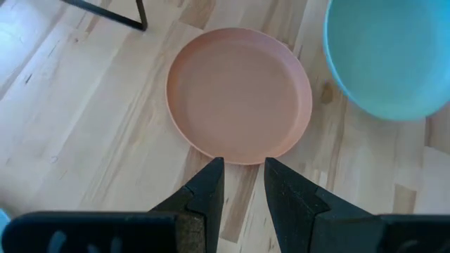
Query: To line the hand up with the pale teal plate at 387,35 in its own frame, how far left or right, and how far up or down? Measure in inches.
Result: right by 7.6 in; up by 2.7 in
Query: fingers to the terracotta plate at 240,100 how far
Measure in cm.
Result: approximately 20.3 cm
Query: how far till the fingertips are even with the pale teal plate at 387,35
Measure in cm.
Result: approximately 21.3 cm
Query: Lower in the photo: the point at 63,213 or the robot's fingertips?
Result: the point at 63,213
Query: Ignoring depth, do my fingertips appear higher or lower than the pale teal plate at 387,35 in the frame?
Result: lower
